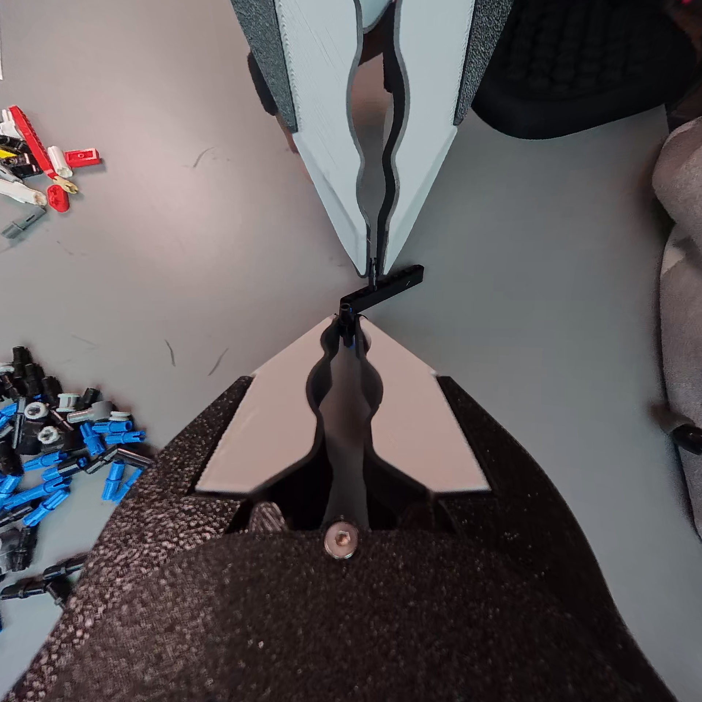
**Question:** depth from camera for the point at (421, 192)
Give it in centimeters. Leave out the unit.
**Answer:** 12.4

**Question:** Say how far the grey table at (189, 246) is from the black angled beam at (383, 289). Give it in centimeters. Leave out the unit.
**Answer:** 11.3

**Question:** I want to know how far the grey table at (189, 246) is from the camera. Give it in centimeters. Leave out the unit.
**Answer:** 16.8

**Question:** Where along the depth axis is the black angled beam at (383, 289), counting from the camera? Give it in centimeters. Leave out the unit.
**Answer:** 16.1

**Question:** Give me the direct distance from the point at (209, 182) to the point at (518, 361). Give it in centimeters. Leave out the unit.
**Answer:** 21.1

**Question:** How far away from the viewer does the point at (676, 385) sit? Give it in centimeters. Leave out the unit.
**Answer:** 16.1

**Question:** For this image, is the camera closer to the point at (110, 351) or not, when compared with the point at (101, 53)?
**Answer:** yes

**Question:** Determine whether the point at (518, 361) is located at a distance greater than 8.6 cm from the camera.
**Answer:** yes

